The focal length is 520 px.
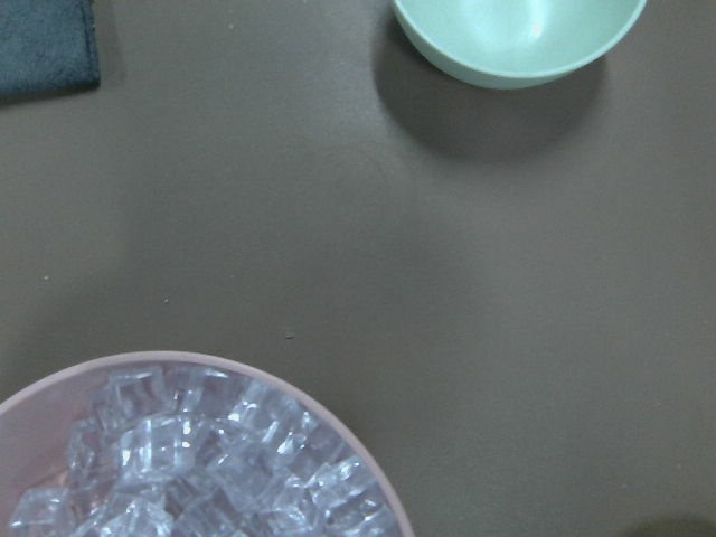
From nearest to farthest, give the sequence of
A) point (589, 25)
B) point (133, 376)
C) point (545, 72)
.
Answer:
point (133, 376) < point (545, 72) < point (589, 25)

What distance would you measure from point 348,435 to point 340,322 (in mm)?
106

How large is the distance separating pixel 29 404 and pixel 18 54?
20.9cm

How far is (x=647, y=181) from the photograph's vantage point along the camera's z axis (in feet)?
0.984

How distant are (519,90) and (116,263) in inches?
10.04

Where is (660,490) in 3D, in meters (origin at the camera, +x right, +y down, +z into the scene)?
(0.167, 0.124, 0.286)

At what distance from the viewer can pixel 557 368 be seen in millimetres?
292

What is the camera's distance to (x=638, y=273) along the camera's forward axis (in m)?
0.296

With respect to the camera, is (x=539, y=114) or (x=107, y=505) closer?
(x=107, y=505)

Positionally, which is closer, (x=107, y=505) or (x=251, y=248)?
(x=107, y=505)

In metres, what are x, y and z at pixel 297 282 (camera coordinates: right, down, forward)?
(-0.036, 0.009, 0.296)

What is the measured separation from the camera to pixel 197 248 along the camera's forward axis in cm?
29.8

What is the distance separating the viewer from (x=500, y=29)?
30.3 cm

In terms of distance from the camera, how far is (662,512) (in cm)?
28.5

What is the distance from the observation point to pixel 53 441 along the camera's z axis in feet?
0.733

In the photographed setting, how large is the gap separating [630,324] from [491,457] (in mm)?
109

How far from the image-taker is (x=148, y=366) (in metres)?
0.207

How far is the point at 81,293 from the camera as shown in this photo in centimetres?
29.6

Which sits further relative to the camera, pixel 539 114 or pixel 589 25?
pixel 539 114

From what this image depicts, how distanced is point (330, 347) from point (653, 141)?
8.77 inches

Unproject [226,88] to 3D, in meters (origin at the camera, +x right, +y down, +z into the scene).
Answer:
(-0.078, -0.105, 0.305)

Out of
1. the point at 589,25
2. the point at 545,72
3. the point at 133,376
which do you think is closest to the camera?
the point at 133,376

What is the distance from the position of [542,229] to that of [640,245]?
5.7 centimetres
